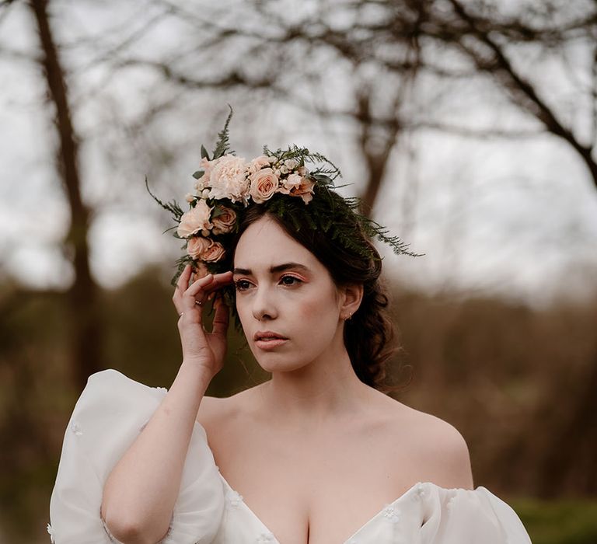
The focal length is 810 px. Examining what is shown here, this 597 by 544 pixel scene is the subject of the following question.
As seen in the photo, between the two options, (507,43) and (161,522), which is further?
(507,43)

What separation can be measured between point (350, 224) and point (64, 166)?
16.8 ft

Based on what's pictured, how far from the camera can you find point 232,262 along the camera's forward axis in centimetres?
283

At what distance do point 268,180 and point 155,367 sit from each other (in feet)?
24.5

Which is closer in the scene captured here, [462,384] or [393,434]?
[393,434]

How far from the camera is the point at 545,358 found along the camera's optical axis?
1073cm

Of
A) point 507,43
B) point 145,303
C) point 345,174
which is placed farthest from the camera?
point 145,303

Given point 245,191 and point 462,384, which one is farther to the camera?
point 462,384

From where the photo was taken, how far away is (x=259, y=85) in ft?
15.5

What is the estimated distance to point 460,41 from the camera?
13.5 feet

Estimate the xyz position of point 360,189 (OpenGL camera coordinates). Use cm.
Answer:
(54, 72, -712)

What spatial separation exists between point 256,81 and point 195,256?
2.23m

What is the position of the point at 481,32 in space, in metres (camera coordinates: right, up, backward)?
(0.85, 1.12, -3.79)

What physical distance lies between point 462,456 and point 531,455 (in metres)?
7.80

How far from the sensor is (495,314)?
10.7 m

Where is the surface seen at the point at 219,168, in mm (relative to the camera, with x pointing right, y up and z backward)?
(-273, 359, -2814)

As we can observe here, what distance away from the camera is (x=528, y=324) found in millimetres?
10898

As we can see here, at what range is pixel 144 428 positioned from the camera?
2588 millimetres

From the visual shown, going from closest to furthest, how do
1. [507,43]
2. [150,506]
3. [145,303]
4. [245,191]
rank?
[150,506], [245,191], [507,43], [145,303]

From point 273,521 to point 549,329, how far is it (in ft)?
29.7

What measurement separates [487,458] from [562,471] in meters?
1.51

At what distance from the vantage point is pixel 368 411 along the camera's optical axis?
2.88m

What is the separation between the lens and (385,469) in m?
2.68
